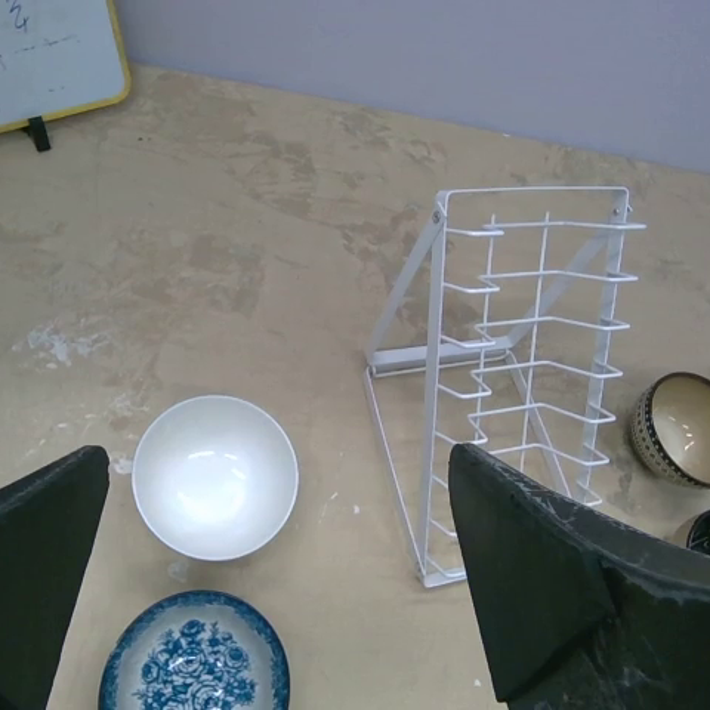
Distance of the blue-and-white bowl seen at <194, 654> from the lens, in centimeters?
Roughly 40.7 cm from the viewpoint.
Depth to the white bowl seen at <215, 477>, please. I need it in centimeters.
44.2 cm or so.
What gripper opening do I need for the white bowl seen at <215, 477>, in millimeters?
roughly 119 mm
